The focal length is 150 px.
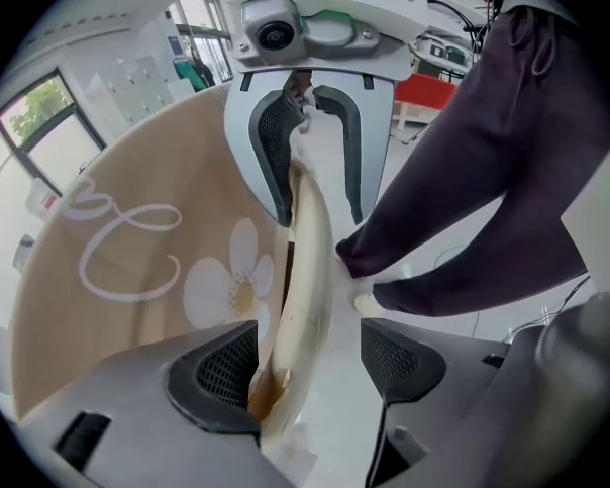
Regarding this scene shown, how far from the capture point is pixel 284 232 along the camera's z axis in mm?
313

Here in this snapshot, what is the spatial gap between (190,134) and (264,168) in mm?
67

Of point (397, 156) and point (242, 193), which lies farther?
point (397, 156)

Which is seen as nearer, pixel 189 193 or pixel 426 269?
pixel 189 193

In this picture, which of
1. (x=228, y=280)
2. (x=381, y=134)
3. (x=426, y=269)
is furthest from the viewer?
(x=426, y=269)

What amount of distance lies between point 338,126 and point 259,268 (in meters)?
2.151

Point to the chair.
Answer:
[310, 255]

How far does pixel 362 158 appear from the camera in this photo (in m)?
0.085

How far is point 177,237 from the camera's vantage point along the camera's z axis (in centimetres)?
8.3

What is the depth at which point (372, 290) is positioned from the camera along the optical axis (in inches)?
29.03

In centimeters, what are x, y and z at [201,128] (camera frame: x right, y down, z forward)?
(-8.5, -9.5, 9.4)

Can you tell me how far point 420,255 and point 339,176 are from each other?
87.1 cm

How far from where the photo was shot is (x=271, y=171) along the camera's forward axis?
3.78 inches

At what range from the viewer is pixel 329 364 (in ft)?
2.063

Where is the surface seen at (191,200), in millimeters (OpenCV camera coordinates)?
(-82, -32, 94)

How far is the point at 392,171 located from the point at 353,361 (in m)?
1.440

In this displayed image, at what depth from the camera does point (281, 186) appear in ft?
0.342

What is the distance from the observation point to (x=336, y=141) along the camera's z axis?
1.479m
